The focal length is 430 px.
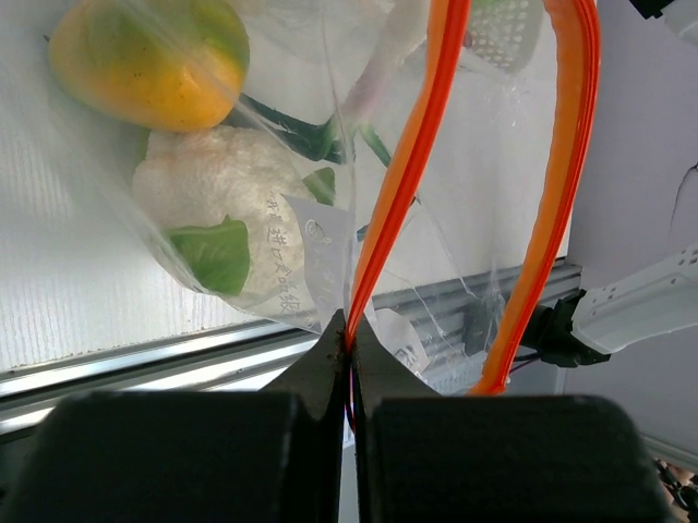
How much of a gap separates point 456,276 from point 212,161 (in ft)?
1.261

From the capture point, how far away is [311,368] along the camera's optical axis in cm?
9.3

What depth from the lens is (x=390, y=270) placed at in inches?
18.22

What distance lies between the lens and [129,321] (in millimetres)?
278

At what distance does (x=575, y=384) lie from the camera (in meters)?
0.836

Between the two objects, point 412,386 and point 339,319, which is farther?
point 339,319

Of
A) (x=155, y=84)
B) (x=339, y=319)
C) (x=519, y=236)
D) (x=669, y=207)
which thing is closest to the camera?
(x=339, y=319)

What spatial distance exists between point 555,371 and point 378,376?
85.8cm

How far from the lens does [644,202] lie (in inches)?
28.82

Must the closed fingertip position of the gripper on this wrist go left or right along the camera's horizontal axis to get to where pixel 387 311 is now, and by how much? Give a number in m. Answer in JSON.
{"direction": "right", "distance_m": 0.040}

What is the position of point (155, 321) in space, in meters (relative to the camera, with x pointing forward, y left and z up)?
(0.289, 0.135, -0.039)

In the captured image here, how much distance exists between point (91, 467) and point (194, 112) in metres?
0.209

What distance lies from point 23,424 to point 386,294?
0.320 meters

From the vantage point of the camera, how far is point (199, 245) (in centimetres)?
22.5

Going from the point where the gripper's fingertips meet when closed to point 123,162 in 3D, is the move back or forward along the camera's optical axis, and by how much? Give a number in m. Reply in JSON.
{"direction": "forward", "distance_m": 0.091}

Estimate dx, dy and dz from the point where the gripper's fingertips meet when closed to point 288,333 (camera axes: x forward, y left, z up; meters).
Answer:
(0.220, 0.054, -0.042)

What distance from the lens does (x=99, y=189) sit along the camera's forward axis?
25.1 cm

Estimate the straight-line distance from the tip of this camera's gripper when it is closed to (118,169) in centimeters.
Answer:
17.8

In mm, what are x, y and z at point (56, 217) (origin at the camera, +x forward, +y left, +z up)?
(240, 169, 27)

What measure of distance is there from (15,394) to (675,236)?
87.7 cm

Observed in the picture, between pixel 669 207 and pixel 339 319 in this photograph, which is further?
pixel 669 207

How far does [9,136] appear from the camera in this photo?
0.722 ft

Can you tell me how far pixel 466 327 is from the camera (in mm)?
568

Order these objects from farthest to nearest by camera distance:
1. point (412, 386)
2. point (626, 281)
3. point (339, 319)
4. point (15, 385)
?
point (626, 281) → point (15, 385) → point (339, 319) → point (412, 386)

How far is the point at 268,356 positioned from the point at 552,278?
1.884 feet

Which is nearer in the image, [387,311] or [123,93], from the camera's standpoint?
[123,93]

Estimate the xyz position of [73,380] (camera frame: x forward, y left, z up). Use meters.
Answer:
(0.261, 0.172, -0.072)
